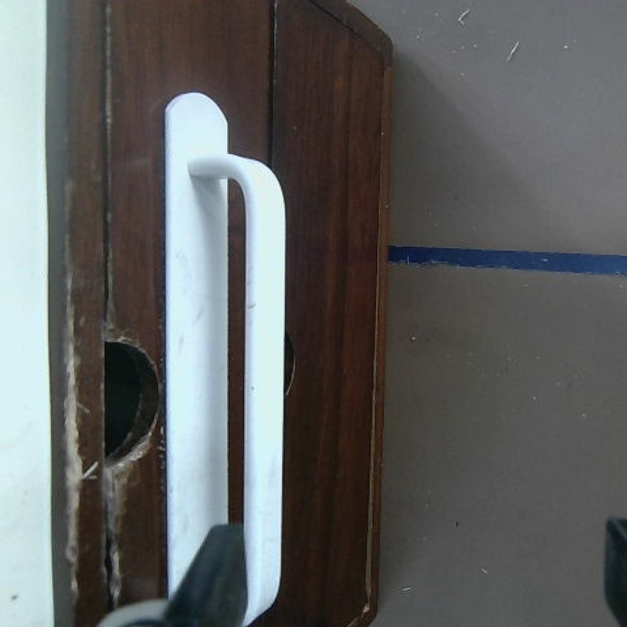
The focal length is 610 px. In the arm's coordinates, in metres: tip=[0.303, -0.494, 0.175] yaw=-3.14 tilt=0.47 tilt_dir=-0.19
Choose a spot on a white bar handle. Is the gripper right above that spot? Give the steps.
White bar handle: at (197, 163)
Going straight down, the gripper lands at: (552, 418)
Offset right in the picture ~ -0.079 m
Offset up in the picture ~ 0.108 m
Picture right, in the arm's axes = (cos(yaw), sin(yaw)) = (cos(-3.14), sin(-3.14)) = (-1.000, -0.002)
Picture up, in the arm's axes = (-sin(yaw), cos(yaw)) = (0.002, -1.000)
Move = offset right * picture right + offset up * picture up = -0.079 * (-1.000, -0.002) + 0.108 * (0.002, -1.000) = (0.079, -0.108) m
New position = tip + move = (0.303, -0.494) + (0.079, -0.108) = (0.382, -0.602) m
Distance to move = sqrt(0.079**2 + (-0.108)**2) = 0.134 m
Lined up (within 0.02 m)? 0.134 >= 0.02, so no
